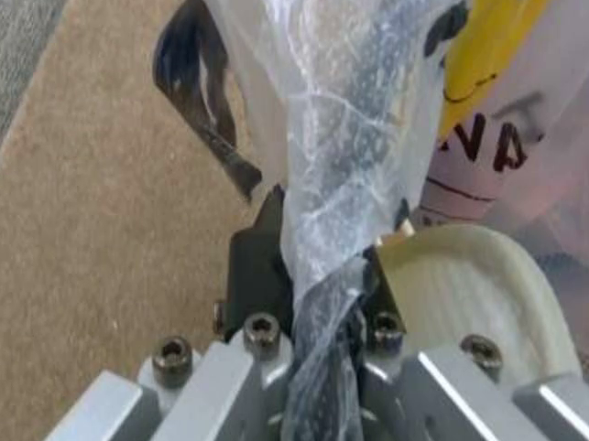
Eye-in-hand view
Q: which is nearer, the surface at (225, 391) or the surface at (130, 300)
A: surface at (225, 391)
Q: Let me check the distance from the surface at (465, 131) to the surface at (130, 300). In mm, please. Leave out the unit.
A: 300
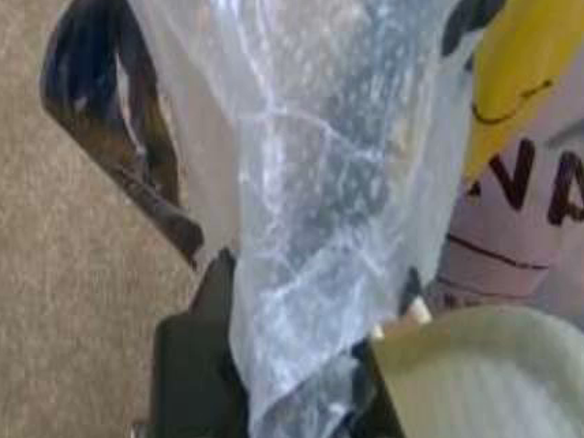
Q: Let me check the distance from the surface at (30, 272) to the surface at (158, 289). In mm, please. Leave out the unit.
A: 83
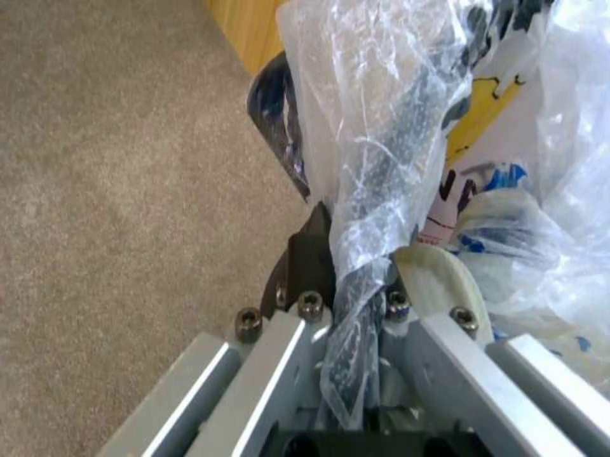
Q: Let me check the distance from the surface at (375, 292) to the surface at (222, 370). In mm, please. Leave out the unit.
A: 49
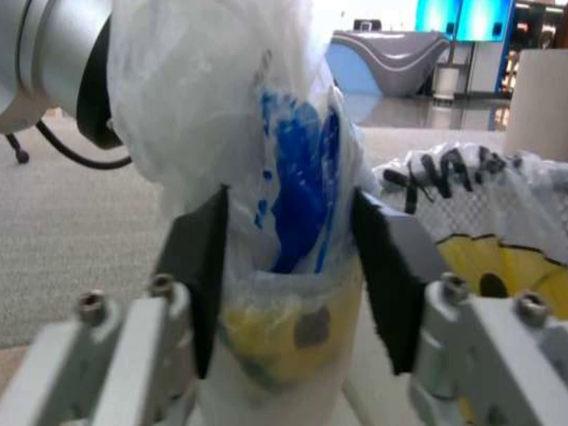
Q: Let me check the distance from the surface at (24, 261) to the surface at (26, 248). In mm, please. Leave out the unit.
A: 79
